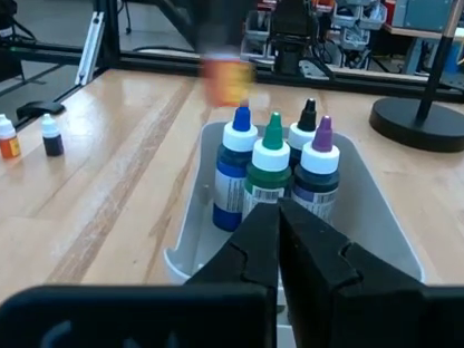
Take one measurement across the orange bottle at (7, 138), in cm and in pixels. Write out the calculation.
Physical span ≈ 5.1 cm
Endpoints: (1, 114), (12, 158)
Span in pixels = √((12 - 1)² + (158 - 114)²) = 45 px
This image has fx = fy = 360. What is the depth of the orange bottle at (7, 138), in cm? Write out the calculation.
Distance = focal length × physical span / span in pixels = 360 × 5.1 / 45 = 40.8 cm
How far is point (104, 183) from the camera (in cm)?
37.7
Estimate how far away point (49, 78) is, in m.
2.981
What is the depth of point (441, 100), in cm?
71.0
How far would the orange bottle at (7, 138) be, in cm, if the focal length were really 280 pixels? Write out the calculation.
Distance = focal length × physical span / span in pixels = 280 × 5.1 / 45 = 31.7 cm
